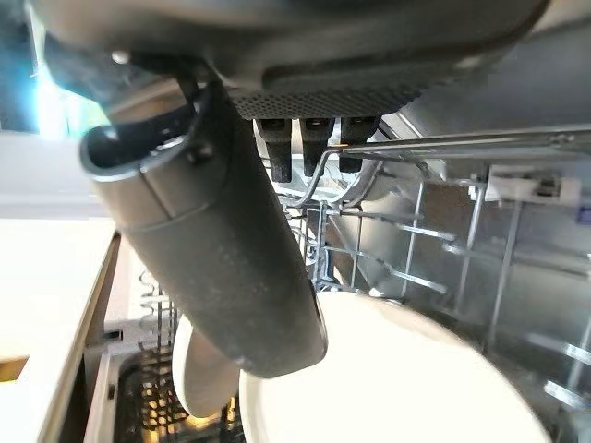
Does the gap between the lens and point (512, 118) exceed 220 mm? Nope.
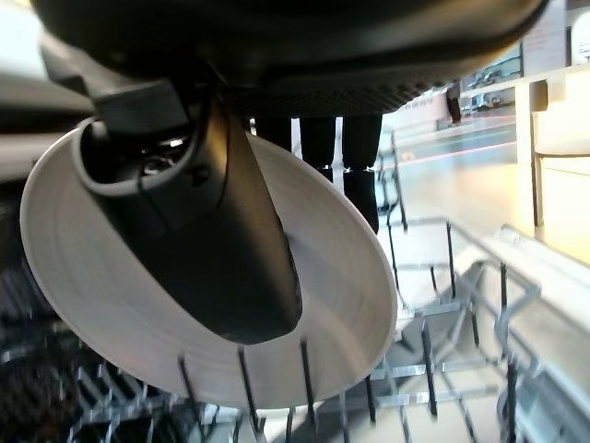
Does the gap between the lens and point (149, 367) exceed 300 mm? Nope.
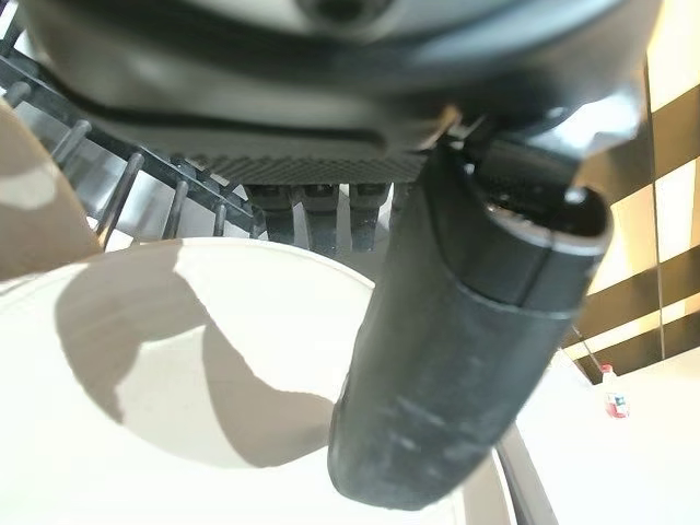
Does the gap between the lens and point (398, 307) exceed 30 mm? Yep.
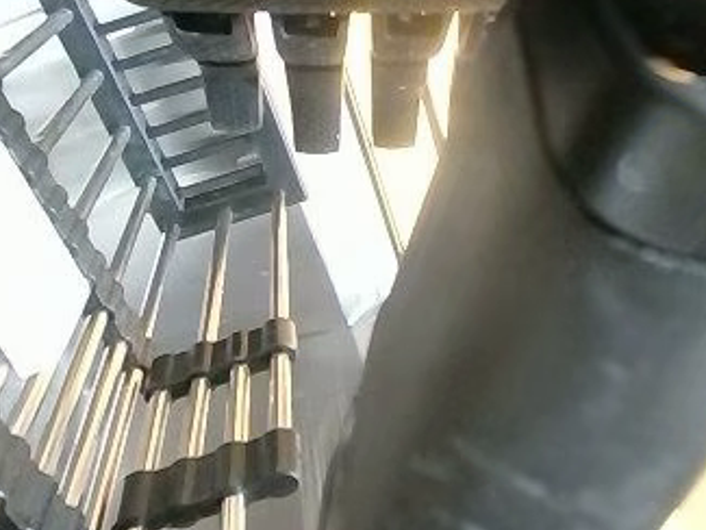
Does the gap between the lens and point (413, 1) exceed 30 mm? Yep.
